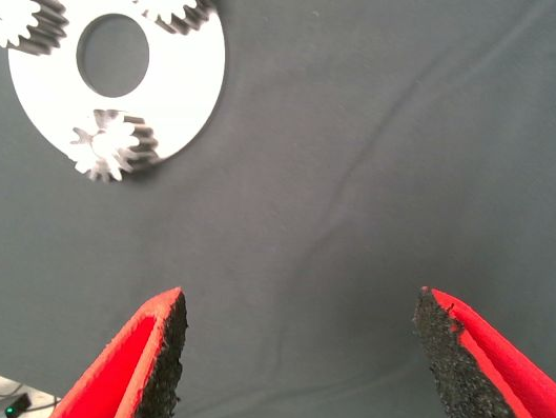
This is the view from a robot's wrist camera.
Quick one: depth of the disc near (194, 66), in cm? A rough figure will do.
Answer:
24 centimeters.
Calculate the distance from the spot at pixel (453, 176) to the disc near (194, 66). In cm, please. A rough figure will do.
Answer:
16 centimeters.
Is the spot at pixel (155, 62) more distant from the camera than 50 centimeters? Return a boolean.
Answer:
False
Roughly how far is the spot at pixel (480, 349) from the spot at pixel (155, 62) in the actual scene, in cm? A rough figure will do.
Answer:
23 centimeters.
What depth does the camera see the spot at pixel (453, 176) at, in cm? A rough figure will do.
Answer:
24 centimeters.
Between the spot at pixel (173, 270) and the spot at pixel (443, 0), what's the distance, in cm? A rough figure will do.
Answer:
23 centimeters.
